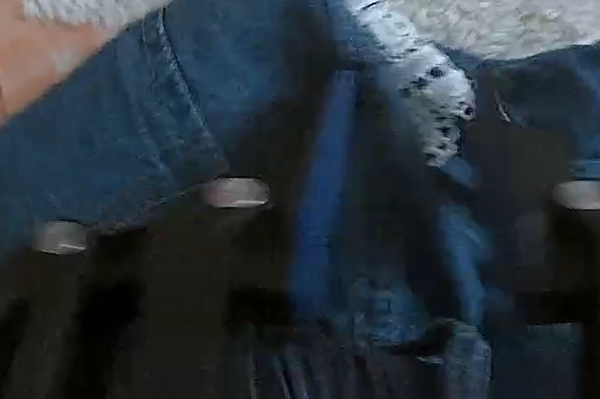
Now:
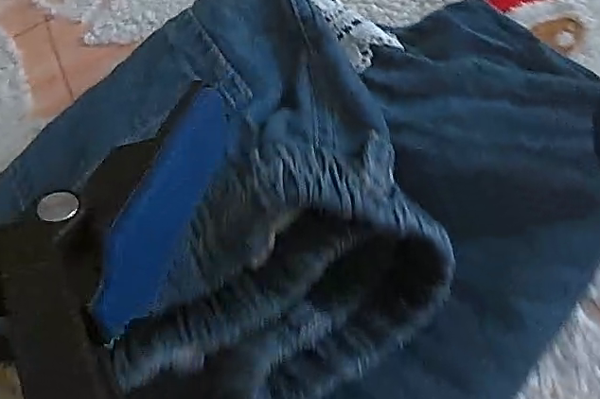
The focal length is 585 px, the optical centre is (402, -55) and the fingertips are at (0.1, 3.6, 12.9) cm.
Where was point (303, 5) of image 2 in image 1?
[350, 39]
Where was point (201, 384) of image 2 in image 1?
out of view
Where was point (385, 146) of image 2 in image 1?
[475, 346]
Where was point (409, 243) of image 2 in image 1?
out of view
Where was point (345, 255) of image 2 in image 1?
out of view
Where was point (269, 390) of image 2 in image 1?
out of view
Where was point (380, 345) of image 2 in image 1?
out of view
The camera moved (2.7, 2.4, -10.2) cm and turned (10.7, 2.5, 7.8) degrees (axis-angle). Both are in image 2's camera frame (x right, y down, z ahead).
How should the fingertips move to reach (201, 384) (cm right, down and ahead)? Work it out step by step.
Match in image 1: out of view, so can't triangulate
Estimated depth ~ 11.9 cm
Right of the camera ~ -5.5 cm
Down from the camera ~ 12.0 cm
From the fingertips = (right, down, depth) - fingertips = (-5.5, 12.0, 11.9) - (0.1, 3.6, 12.9) = (-5.6, 8.4, -1.0) cm
Would the fingertips close on that exact spot? no
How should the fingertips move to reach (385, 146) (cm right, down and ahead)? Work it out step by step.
Match in image 1: (475, 346)
Lens distortion: too large to triangulate
Estimated depth ~ 17.9 cm
Right of the camera ~ -0.5 cm
Down from the camera ~ 6.4 cm
From the fingertips = (right, down, depth) - fingertips = (-0.5, 6.4, 17.9) - (0.1, 3.6, 12.9) = (-0.6, 2.8, 5.0) cm
Would the fingertips close on that exact spot? no
